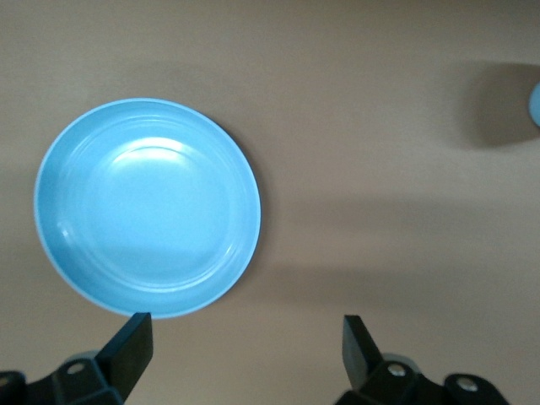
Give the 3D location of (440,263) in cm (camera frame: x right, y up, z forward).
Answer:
(16.8, -5.9, 32.2)

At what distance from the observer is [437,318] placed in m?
0.33

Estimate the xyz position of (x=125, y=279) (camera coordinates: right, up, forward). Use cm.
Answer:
(-14.1, -7.3, 31.2)

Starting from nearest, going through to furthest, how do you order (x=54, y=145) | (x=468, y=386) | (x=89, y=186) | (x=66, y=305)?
(x=468, y=386)
(x=54, y=145)
(x=89, y=186)
(x=66, y=305)

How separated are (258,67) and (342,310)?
0.25 meters

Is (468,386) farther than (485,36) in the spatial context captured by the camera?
No

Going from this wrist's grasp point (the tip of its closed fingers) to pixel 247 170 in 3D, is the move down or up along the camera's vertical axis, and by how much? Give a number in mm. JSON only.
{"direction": "up", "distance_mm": 88}

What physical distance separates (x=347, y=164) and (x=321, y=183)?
0.098 ft

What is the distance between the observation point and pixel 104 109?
0.28m

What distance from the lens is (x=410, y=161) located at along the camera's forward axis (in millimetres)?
307

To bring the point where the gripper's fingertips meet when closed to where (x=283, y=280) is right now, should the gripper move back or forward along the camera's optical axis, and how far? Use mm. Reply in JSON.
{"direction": "forward", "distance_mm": 159}

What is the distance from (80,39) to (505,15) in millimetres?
381

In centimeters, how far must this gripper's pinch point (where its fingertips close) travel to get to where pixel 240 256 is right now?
14.3

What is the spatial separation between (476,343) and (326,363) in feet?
0.52

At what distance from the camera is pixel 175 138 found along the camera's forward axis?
0.29 metres

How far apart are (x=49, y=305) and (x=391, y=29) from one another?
0.42 metres

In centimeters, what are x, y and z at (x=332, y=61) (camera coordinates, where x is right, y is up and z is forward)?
(5.5, 12.9, 29.4)

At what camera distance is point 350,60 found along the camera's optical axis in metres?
0.29

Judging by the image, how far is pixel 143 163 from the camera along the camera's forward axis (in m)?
0.30

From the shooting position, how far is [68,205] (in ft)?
0.98

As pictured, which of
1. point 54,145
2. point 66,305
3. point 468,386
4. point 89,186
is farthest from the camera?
point 66,305

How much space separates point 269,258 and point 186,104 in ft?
0.54

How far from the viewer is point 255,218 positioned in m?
0.30

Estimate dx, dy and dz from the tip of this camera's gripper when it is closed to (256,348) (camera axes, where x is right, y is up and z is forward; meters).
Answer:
(-0.005, -0.088, 0.169)

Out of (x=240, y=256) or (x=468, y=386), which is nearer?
(x=468, y=386)

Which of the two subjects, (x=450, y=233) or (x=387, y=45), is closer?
(x=387, y=45)

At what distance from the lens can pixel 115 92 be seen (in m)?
0.30
